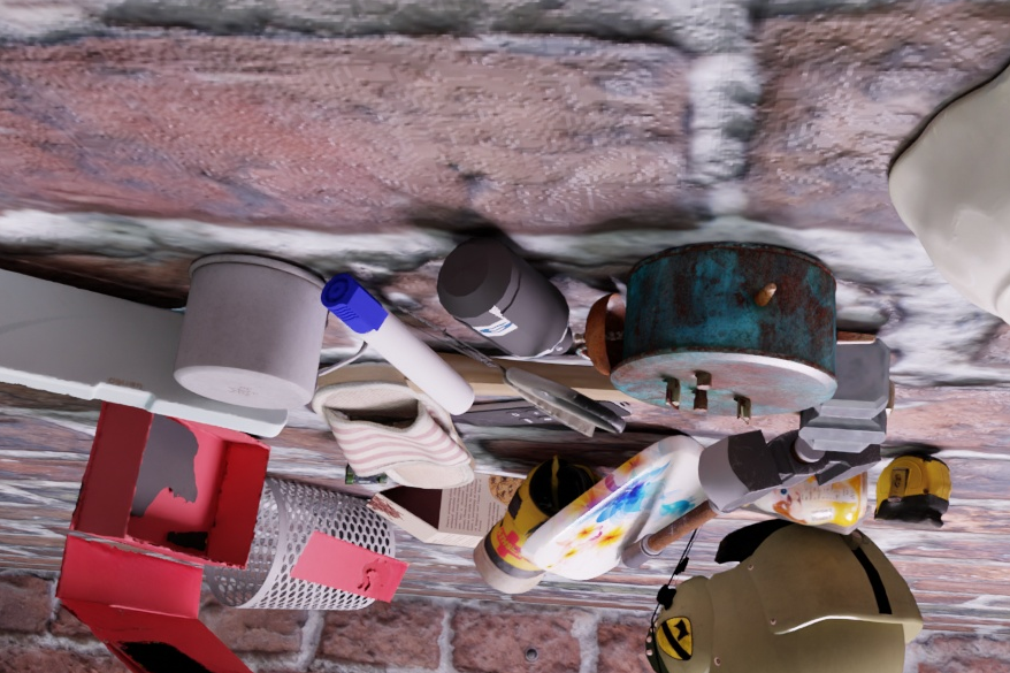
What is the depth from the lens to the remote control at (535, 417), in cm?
85.7
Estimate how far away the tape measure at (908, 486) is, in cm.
91.1
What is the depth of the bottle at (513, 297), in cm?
57.6
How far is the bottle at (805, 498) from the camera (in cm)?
94.7
